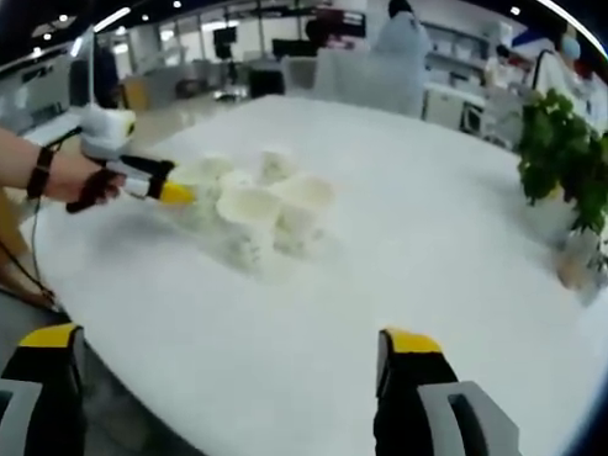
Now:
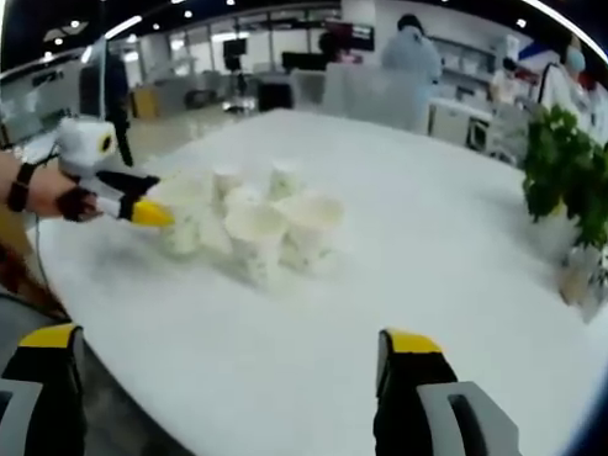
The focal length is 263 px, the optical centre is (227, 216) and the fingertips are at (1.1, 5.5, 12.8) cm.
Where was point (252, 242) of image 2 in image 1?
[246, 226]
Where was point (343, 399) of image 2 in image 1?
[341, 388]
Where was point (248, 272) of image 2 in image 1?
[241, 256]
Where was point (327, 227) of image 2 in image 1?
[320, 210]
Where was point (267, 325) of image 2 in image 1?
[262, 310]
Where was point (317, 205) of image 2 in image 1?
[310, 188]
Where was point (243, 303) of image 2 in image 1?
[237, 288]
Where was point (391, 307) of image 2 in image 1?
[385, 292]
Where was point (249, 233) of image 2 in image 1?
[243, 217]
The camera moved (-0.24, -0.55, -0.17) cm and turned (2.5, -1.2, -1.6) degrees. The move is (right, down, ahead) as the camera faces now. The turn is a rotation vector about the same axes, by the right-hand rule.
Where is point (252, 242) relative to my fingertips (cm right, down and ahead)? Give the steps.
In image 1: (246, 226)
Lens distortion: small
Corrected for the turn = (246, 226) rotated by (-2.5, 1.2, 1.6) degrees = (251, 238)
Shift in y = 238 - 242 = -4 px, too small to triangulate
Depth by eye ~ 28.5 cm
Right of the camera = (x - centre x) * depth / focal length = (252 - 227) * 28.5 / 263 = 2.7 cm
Down from the camera = (y - centre y) * depth / focal length = (242 - 216) * 28.5 / 263 = 2.8 cm
From the fingertips = (right, down, depth) - fingertips = (2.7, 2.8, 28.5) - (1.1, 5.5, 12.8) = (1.6, -2.7, 15.7) cm
Would the fingertips close on that exact spot? no
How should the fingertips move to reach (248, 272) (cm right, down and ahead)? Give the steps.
In image 1: (241, 256)
Lens distortion: small
Corrected for the turn = (241, 256) rotated by (-2.5, 1.2, 1.6) degrees = (245, 268)
Shift in y = 268 - 272 = -4 px, too small to triangulate
Depth by eye ~ 32.9 cm
Right of the camera ~ 2.7 cm
Down from the camera ~ 7.3 cm
From the fingertips = (right, down, depth) - fingertips = (2.7, 7.3, 32.9) - (1.1, 5.5, 12.8) = (1.6, 1.8, 20.1) cm
Would the fingertips close on that exact spot? no
